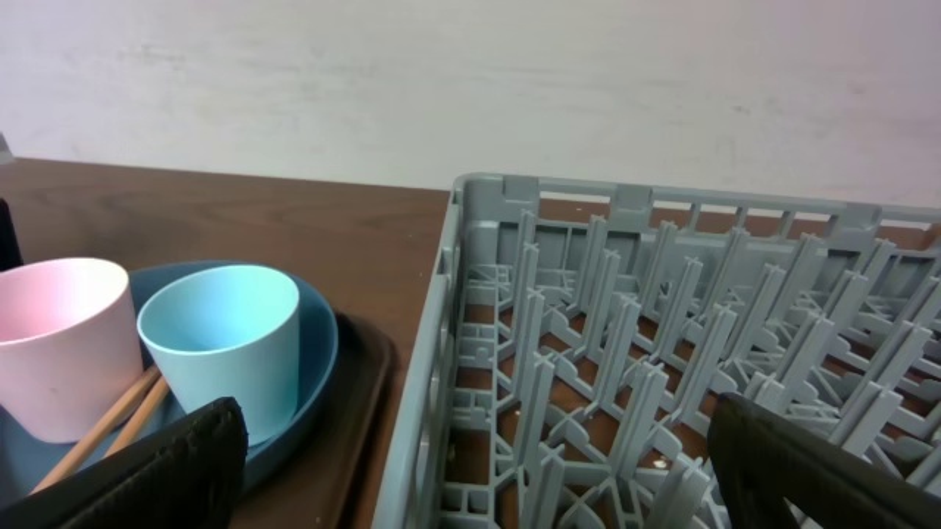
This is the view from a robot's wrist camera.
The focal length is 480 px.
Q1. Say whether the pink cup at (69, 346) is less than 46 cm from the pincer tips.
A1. yep

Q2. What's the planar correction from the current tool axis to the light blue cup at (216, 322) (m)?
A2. To line the gripper up with the light blue cup at (216, 322) in its own frame, it should move 0.147 m to the left and 0.076 m down.

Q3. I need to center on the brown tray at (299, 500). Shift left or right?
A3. The answer is left.

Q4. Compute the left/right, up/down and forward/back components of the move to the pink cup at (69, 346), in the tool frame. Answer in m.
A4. Measured from the fingertips in the end effector's frame, the pink cup at (69, 346) lies 0.191 m to the left, 0.060 m down and 0.117 m forward.

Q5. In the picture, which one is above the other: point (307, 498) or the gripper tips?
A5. In the picture, the gripper tips are above point (307, 498).

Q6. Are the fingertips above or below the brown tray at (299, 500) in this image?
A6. The fingertips appear above the brown tray at (299, 500) in the image.

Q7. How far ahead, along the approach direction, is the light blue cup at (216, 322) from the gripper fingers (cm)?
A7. About 16.6 cm, forward only.

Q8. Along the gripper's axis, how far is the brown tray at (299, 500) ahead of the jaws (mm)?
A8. 100 mm in the pointing direction.

